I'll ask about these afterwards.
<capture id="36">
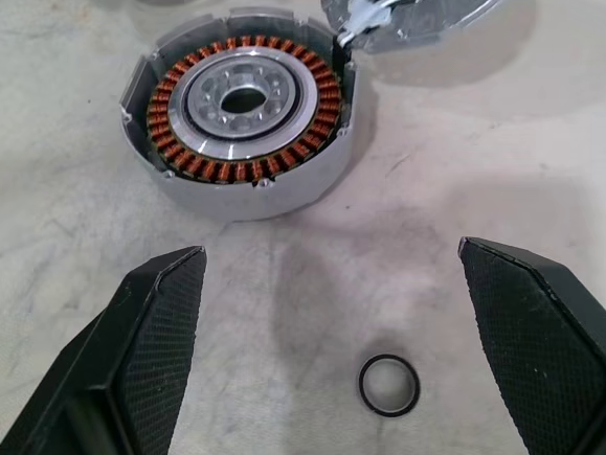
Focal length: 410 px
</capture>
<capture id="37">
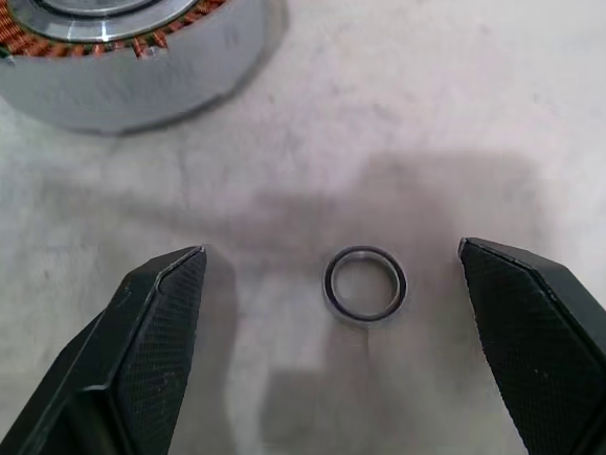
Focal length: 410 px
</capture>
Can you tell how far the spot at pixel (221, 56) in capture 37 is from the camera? ~12.1 cm
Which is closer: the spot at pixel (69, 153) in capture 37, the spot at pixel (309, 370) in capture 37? the spot at pixel (309, 370) in capture 37
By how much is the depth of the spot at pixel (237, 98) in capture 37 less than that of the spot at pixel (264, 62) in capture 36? 2.8 cm
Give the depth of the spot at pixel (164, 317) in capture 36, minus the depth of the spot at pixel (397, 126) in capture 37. -5.9 cm
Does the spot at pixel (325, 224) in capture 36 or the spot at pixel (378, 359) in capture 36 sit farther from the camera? the spot at pixel (325, 224) in capture 36
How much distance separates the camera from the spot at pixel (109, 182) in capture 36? ~16.9 cm
